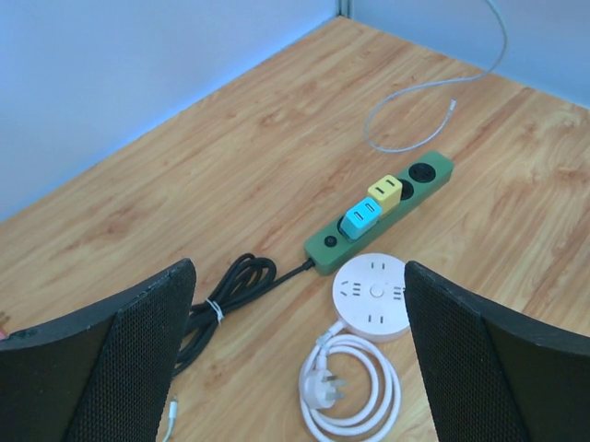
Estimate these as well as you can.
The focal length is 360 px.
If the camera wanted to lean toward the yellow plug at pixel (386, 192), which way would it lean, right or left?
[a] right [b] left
[a] right

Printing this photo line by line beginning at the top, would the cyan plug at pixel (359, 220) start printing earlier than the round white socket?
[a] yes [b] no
[a] yes

